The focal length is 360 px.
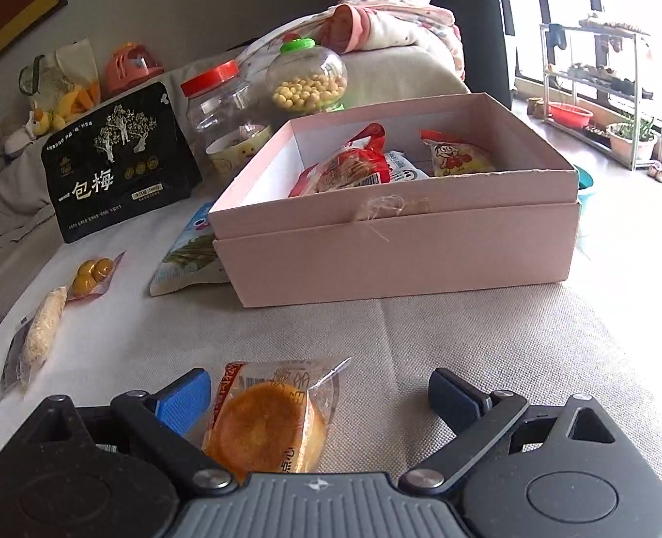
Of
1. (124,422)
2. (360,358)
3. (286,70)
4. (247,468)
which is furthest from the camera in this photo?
(286,70)

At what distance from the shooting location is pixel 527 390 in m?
0.14

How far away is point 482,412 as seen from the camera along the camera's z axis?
89 millimetres

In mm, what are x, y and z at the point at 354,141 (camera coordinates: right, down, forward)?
(21, -110, 299)

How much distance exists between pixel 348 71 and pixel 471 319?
0.34 metres

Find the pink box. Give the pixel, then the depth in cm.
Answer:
(392, 245), 18.1 cm

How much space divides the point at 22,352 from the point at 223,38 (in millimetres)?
1166

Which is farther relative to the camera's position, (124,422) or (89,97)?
(89,97)

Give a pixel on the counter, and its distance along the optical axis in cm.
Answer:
[484,346], 16.2 cm

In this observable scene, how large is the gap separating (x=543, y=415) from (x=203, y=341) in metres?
0.19

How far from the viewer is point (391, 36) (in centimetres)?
37.6

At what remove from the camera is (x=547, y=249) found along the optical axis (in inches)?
6.63

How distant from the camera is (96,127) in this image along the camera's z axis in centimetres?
39.7

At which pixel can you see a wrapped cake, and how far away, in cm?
[265,424], 13.6 cm

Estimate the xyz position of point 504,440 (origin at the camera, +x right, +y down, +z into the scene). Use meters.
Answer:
(0.039, 0.038, 0.068)

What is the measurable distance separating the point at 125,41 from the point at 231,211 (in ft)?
4.32

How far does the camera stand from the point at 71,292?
313 millimetres

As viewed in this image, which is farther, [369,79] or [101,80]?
[101,80]

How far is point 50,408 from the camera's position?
67mm

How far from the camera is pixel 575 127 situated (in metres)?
1.91
